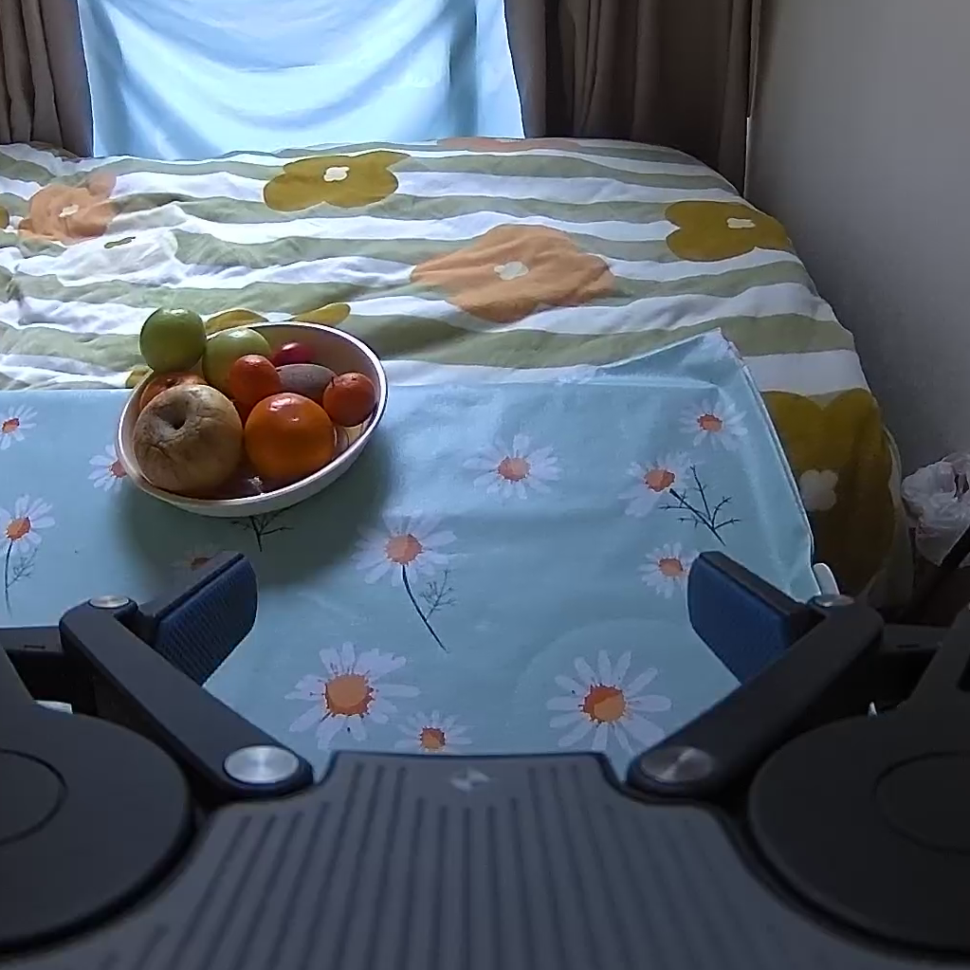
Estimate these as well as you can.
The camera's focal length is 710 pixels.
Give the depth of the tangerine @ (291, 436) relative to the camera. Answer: 17.4 in
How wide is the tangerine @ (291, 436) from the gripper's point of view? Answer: 2.3 in
